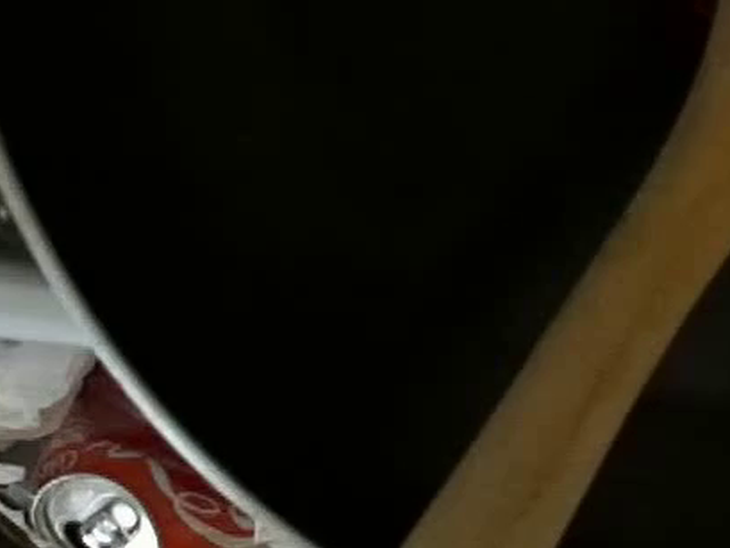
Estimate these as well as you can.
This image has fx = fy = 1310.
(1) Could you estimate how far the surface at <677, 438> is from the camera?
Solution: Looks like 250 millimeters.
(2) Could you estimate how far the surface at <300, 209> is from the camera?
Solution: Looks like 233 millimeters.
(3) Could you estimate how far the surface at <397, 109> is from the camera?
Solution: Looks like 240 millimeters.
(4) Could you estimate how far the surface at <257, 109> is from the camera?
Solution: Looks like 229 millimeters.
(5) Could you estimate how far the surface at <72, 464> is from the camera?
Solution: Looks like 535 millimeters.
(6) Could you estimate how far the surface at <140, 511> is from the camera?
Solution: Looks like 527 millimeters.
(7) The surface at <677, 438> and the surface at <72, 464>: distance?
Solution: I get 334 millimeters.
